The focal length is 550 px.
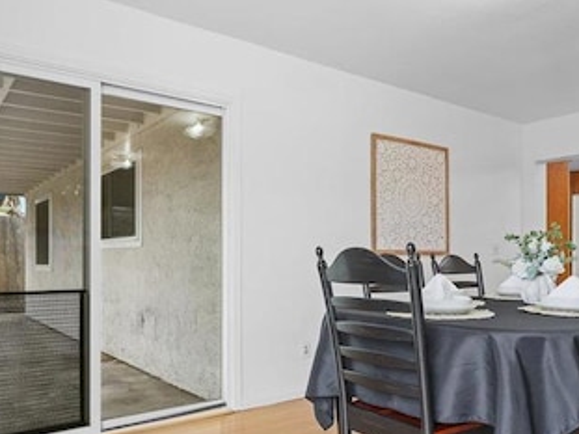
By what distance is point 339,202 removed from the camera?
160 inches

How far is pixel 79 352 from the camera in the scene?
2892mm

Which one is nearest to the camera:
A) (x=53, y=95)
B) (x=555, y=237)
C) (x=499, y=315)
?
(x=499, y=315)

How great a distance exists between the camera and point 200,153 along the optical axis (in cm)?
390

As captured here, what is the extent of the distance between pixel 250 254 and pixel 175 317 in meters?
1.00

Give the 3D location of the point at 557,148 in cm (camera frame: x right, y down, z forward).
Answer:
(263, -65, 544)

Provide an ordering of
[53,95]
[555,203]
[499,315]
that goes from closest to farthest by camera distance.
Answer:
[499,315] → [53,95] → [555,203]

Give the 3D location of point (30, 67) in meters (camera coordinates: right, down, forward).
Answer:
(-1.30, -0.74, 2.84)

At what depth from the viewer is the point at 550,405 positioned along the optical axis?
1.51 meters

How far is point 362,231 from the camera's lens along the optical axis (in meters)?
4.18

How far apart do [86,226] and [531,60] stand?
3207 mm

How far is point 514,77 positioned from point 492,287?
2011 millimetres

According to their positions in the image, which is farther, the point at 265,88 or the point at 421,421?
the point at 265,88

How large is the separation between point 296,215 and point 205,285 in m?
0.81

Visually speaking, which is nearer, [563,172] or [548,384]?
[548,384]

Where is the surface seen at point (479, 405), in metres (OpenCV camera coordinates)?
(0.56, 0.56, 1.59)

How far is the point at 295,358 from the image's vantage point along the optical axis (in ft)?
12.2

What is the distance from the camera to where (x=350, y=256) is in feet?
6.14

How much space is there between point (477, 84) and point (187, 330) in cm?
301

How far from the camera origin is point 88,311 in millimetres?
2916

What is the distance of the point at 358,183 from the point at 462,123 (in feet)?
5.03

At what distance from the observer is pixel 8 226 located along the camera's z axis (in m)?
2.78

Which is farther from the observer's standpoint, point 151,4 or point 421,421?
point 151,4
